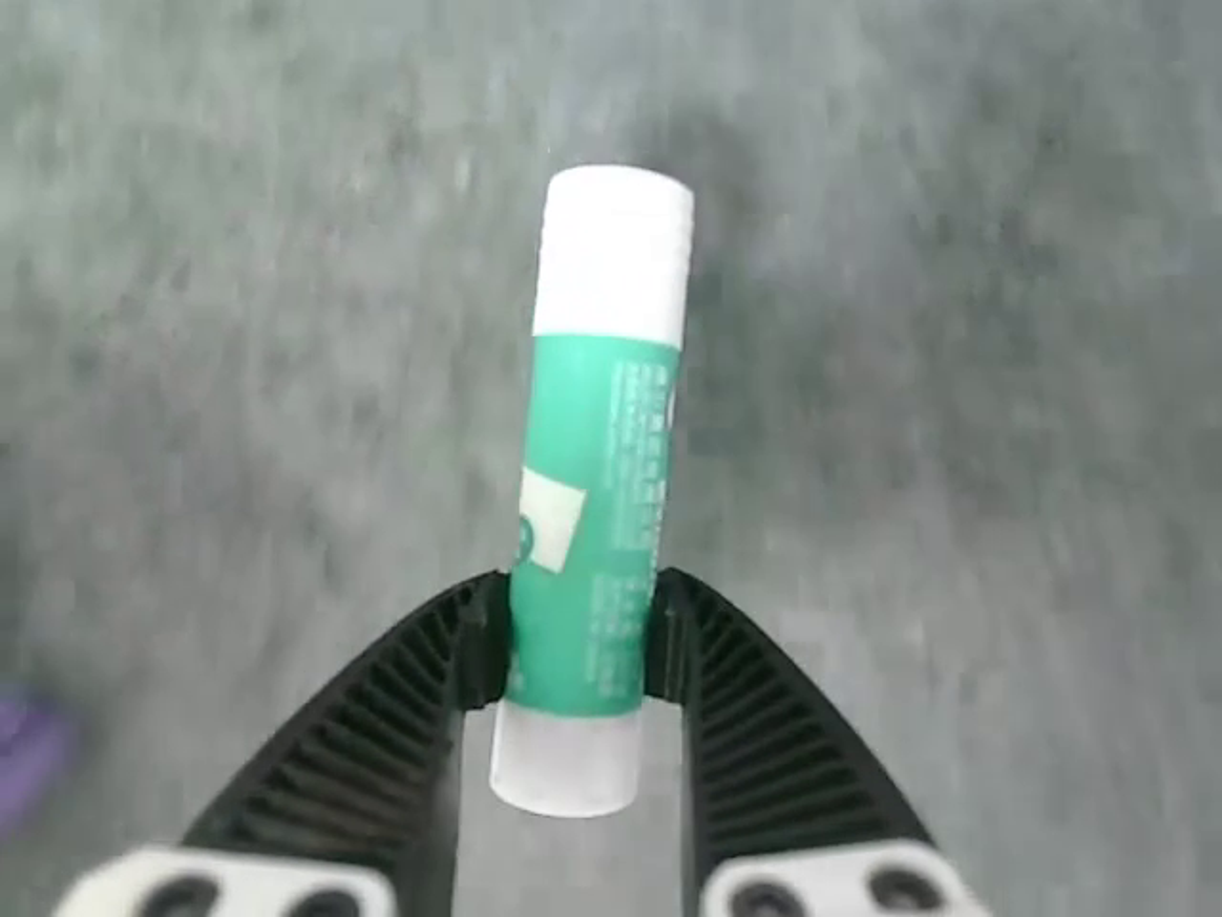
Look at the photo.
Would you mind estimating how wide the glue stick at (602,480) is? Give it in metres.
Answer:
0.020
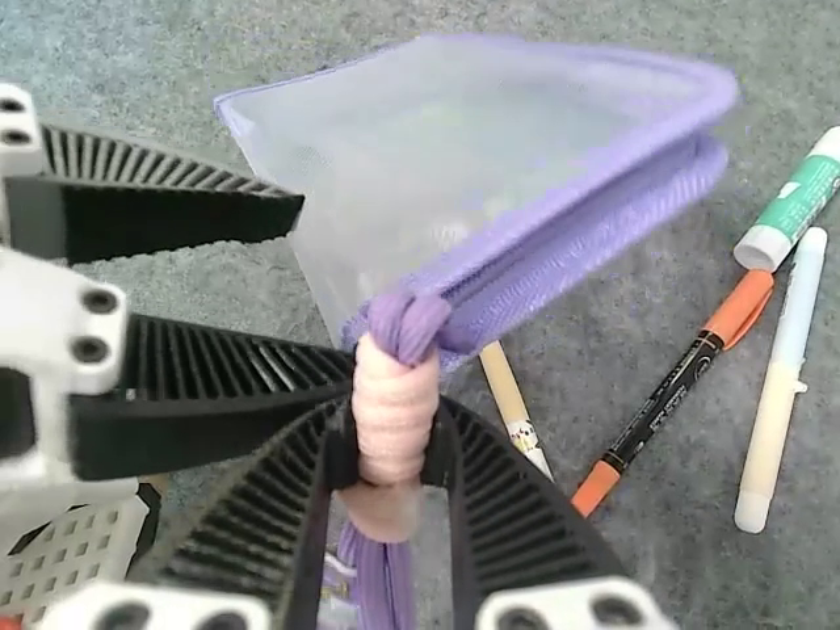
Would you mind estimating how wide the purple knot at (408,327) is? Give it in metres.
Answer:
0.014
